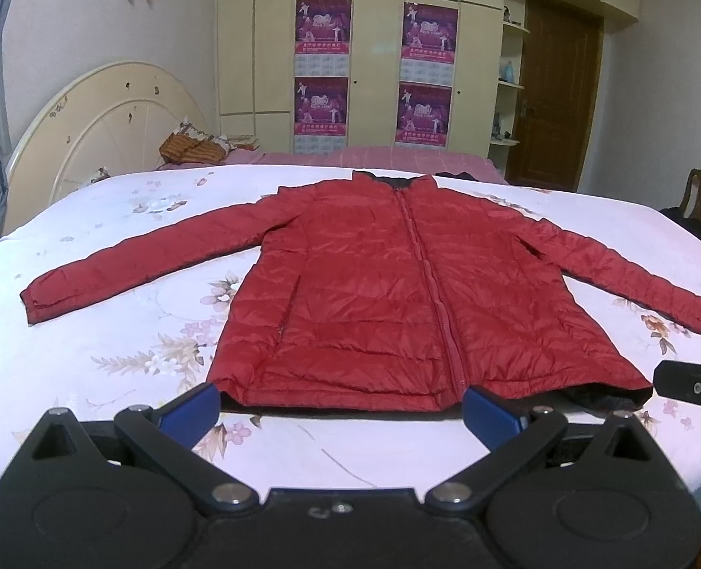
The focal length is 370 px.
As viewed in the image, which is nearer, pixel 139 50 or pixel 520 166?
pixel 139 50

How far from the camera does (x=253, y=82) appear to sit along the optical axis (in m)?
2.37

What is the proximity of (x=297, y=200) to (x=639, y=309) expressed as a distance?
0.61m

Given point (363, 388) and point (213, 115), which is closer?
point (363, 388)

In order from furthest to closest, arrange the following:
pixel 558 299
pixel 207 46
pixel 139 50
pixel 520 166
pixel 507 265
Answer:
pixel 520 166
pixel 207 46
pixel 139 50
pixel 507 265
pixel 558 299

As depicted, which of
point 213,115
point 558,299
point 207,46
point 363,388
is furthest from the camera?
point 213,115

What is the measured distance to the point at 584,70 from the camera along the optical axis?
98.57 inches

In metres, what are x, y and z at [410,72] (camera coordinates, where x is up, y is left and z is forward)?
(1.509, -0.428, 2.317)

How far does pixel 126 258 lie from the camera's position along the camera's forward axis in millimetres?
475

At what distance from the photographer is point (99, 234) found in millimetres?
556

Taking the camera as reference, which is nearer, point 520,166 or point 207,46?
point 207,46

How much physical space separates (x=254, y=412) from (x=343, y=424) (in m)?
0.08

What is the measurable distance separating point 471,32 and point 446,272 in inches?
99.94

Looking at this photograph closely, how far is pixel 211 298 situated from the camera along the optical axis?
0.42 m

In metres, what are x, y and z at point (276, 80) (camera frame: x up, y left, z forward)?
(1.483, 0.526, 2.365)

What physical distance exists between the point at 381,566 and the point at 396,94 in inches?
109.48

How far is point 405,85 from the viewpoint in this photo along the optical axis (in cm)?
237.5

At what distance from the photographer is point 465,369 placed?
30.7 cm

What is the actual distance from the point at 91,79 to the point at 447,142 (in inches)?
92.56

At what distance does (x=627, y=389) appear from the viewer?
285 mm

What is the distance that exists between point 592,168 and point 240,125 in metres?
3.25

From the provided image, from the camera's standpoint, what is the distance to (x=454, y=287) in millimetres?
430

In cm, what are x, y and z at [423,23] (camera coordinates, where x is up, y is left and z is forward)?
(182.8, -51.6, 209.8)
